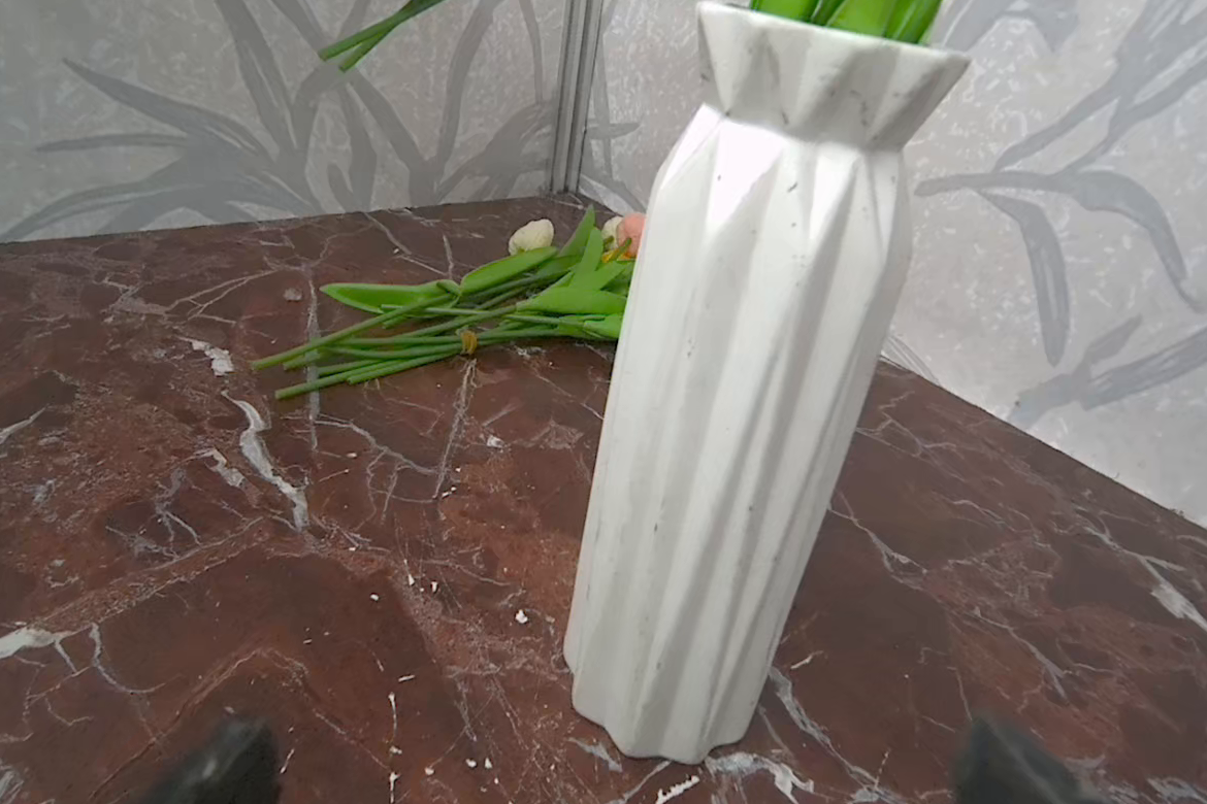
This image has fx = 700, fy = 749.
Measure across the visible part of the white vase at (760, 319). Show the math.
Actual size ~ 23.6 cm
Edges: (650, 756), (834, 31)
Size in pixels = sqrt((834 - 650)**2 + (756 - 31)**2) = 748 px
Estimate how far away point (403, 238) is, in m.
0.658
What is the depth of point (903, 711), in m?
0.301
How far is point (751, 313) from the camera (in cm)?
18.6
